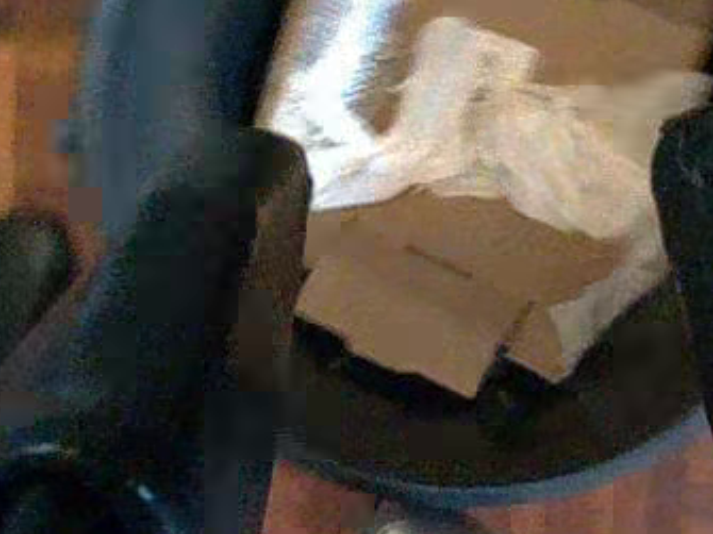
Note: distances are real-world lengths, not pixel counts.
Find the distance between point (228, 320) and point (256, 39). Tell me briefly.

Around 15.4 inches, point to point.

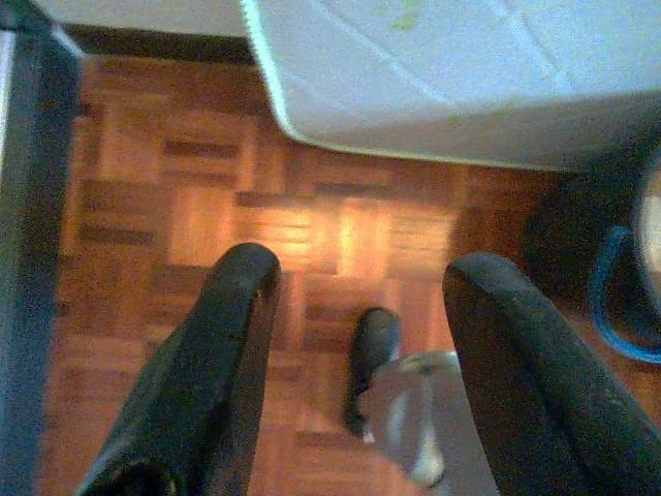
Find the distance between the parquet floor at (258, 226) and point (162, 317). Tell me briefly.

Around 8.2 inches, point to point.

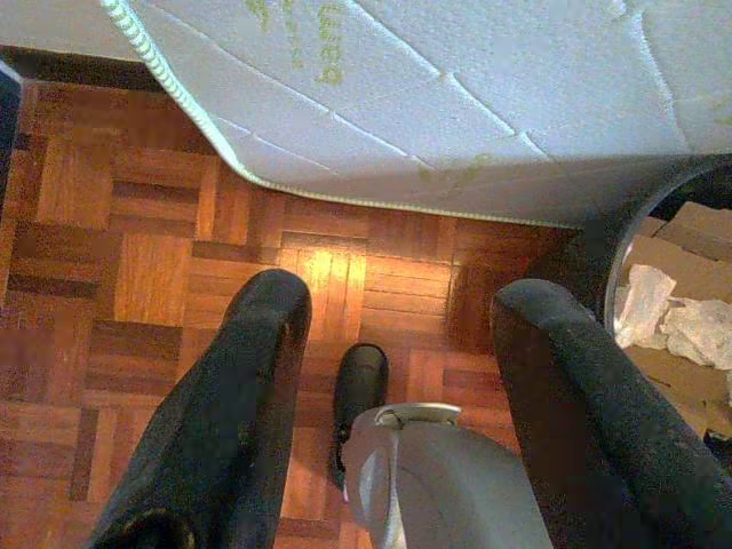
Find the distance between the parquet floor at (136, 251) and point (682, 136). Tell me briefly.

Around 25.3 inches, point to point.

